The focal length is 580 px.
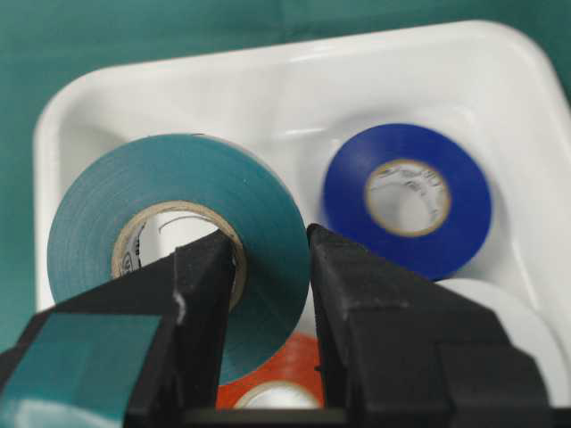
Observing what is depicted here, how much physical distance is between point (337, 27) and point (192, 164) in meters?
0.19

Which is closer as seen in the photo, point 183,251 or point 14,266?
point 183,251

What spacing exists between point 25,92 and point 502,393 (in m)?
0.28

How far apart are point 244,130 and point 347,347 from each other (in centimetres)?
19.9

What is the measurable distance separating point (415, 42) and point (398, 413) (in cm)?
20.9

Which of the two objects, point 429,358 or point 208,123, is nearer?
point 429,358

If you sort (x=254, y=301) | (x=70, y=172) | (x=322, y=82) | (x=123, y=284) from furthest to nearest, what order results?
(x=322, y=82) → (x=70, y=172) → (x=254, y=301) → (x=123, y=284)

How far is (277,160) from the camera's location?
27.8cm

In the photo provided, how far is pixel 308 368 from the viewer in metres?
0.22

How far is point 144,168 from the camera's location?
5.85 inches

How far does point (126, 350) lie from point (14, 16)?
0.29m

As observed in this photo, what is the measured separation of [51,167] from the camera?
23.0 centimetres

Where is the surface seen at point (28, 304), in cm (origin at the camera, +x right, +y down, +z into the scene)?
(-10.9, 3.6, 25.0)

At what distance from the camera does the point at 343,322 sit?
9.8 cm

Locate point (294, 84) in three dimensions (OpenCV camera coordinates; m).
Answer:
(0.006, -0.062, 0.262)

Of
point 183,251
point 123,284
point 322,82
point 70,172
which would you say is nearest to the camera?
point 123,284

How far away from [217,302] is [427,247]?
0.13 meters

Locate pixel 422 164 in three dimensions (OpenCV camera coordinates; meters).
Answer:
(0.061, -0.025, 0.252)

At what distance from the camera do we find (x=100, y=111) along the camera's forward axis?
252 millimetres

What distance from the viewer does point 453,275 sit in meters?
0.26

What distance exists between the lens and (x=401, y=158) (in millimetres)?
252

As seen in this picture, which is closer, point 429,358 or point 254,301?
point 429,358

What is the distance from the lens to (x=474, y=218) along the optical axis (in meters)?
0.24
